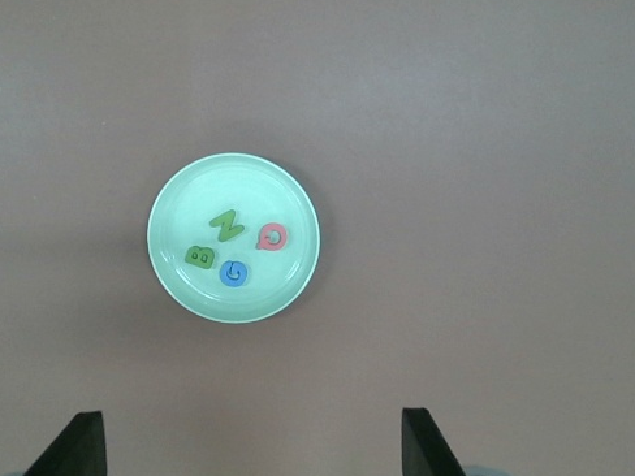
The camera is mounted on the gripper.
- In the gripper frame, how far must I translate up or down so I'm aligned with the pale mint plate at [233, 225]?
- up by 2.0 cm
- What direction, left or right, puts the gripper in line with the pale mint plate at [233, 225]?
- left
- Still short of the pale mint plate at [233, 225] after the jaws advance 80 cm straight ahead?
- nope
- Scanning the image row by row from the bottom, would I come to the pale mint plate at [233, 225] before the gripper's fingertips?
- nope
